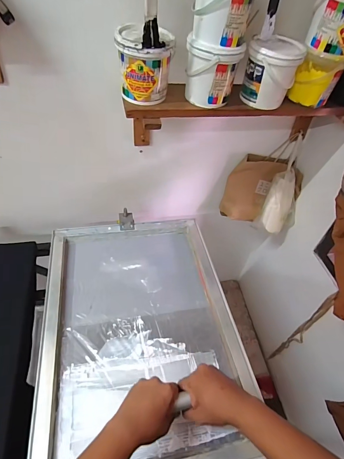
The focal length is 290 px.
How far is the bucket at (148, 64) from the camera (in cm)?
64.9
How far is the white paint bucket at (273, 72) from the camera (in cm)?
69.0
